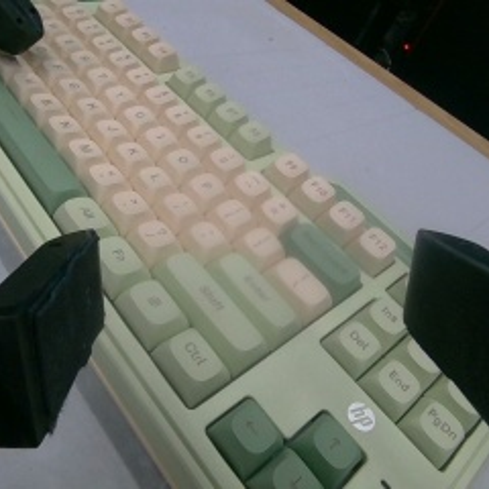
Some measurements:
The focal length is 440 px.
**Question:** In standard image pixel coordinates, would the check x(the green space bar) < x(the Ctrl key at 188,361) pass?
**Answer:** yes

**Question:** If someone meant to list the Ctrl key at 188,361 and the green space bar from left to right but mistakenly went right to left, which would they name first, the Ctrl key at 188,361 or the green space bar?
**Answer:** the Ctrl key

**Question:** Reading the photo row by row from the top, which of the green space bar or the Ctrl key at 188,361 would you reach first?
**Answer:** the green space bar

**Question:** A curtain is lowered over the photo from its top edge. Which of the green space bar or the Ctrl key at 188,361 gets covered first?
**Answer:** the green space bar

